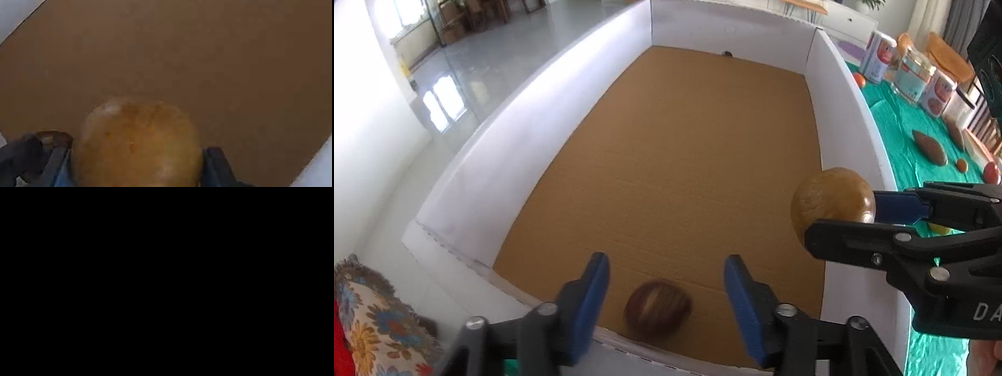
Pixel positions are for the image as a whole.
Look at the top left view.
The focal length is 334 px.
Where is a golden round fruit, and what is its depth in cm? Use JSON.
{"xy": [137, 167], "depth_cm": 9.5}
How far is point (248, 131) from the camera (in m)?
0.182
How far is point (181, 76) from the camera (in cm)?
21.5
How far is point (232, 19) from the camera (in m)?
0.222
